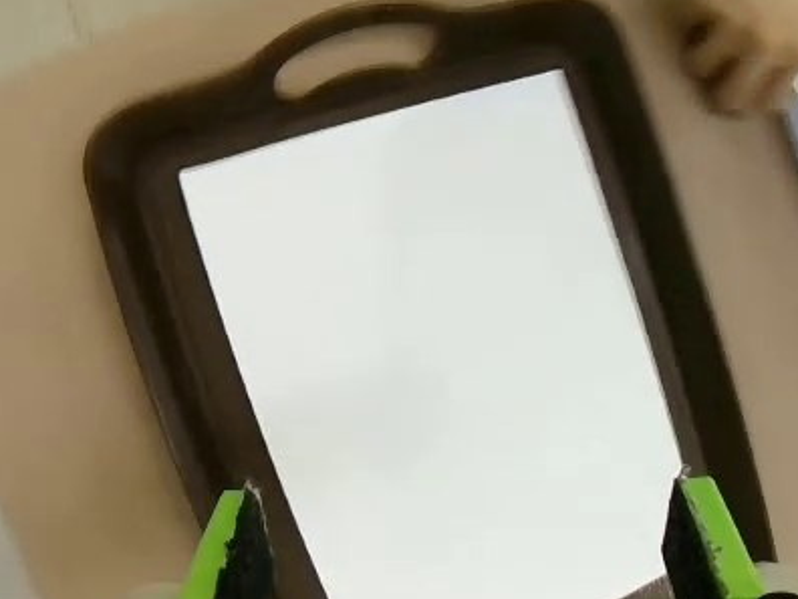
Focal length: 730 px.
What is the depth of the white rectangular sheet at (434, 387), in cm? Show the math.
Actual span: about 20.9 cm
Edge pixels: (266, 441), (639, 323)
Apparent span = sqrt((639 - 266)^2 + (441 - 323)^2) = 391 px
Depth = focal length * actual span / apparent span = 730 * 20.9 / 391 = 39.0 cm
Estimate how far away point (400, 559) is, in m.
0.354
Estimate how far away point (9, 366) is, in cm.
31.9
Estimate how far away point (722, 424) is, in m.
0.389
